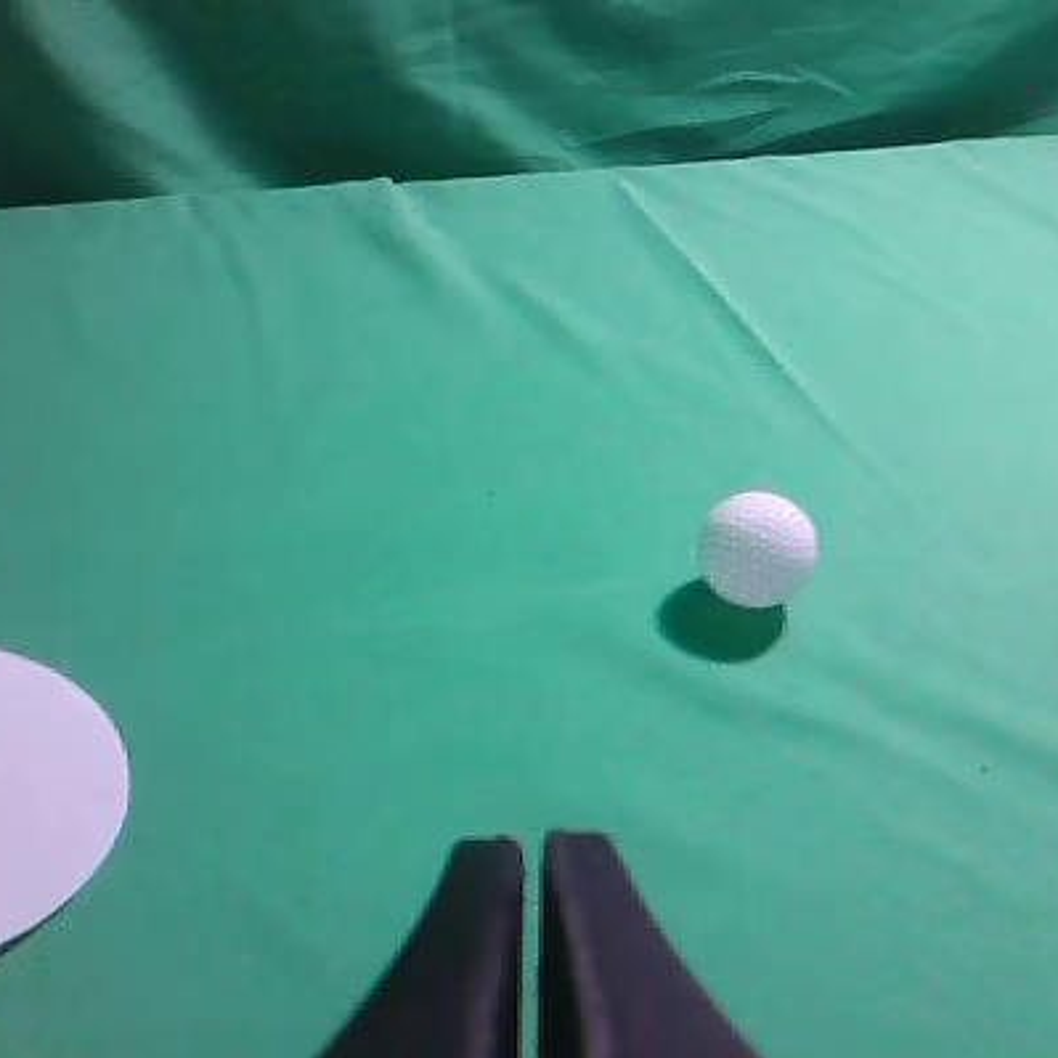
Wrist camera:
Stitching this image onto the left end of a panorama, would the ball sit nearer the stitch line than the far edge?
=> yes
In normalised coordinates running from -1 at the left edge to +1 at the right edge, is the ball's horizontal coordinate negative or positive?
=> positive
